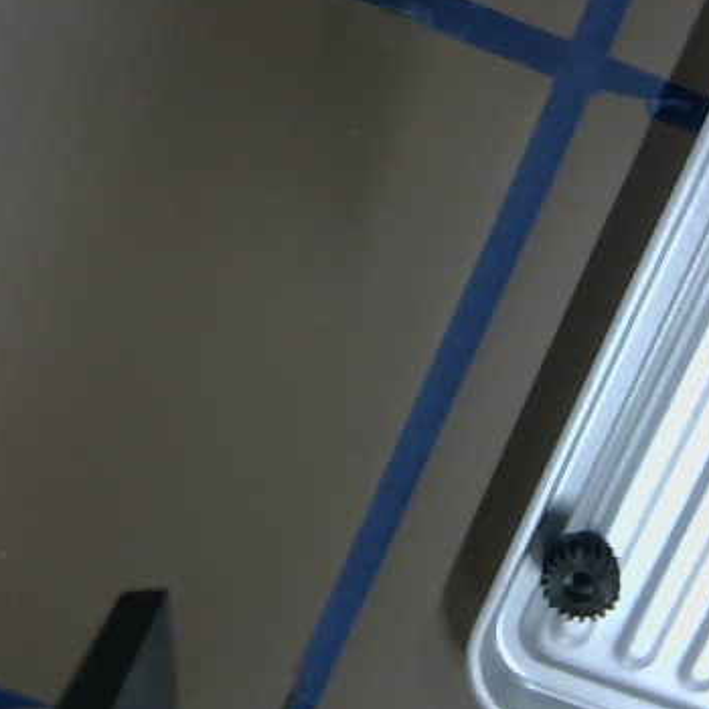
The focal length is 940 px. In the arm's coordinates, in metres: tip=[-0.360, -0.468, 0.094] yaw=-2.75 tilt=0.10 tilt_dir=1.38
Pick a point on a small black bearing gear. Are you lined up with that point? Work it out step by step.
Small black bearing gear: pixel (578, 570)
Where the gripper would land: (448, 417)
Gap right in the picture: about 0.035 m
Gap up in the picture: about -0.039 m
Picture right, in the arm's axes = (cos(yaw), sin(yaw)) = (cos(-2.75), sin(-2.75)) = (-0.924, -0.382)
Picture up, in the arm's axes = (-sin(yaw), cos(yaw)) = (0.382, -0.924)
Move = gap right * picture right + gap up * picture up = 0.035 * (-0.924, -0.382) + (-0.039) * (0.382, -0.924) = (-0.047, 0.023) m
Target = tip + move = (-0.360, -0.468) + (-0.047, 0.023) = (-0.407, -0.445) m
Length of the move = sqrt((-0.047)^2 + 0.023^2) = 0.052 m
Lined up (within 0.02 m)? 0.052 >= 0.02, so no
